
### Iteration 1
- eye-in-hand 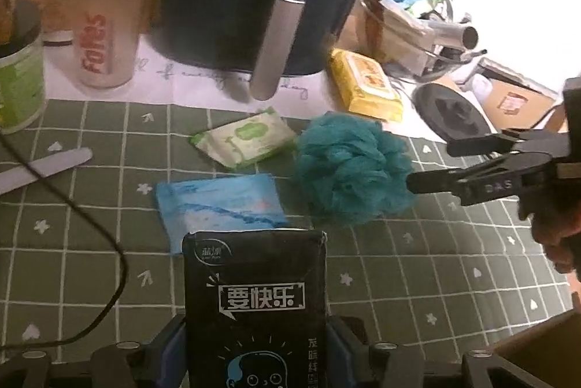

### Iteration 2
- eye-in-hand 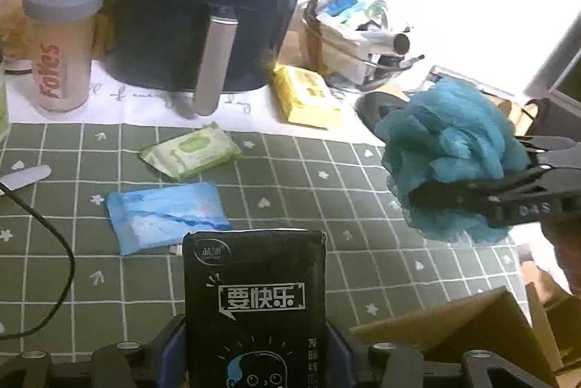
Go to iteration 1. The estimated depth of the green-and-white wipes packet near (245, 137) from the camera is 45 centimeters.
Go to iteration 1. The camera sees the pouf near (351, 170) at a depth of 38 centimeters.
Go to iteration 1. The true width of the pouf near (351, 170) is 12 centimeters.
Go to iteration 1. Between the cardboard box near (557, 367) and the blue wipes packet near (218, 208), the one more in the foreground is the cardboard box.
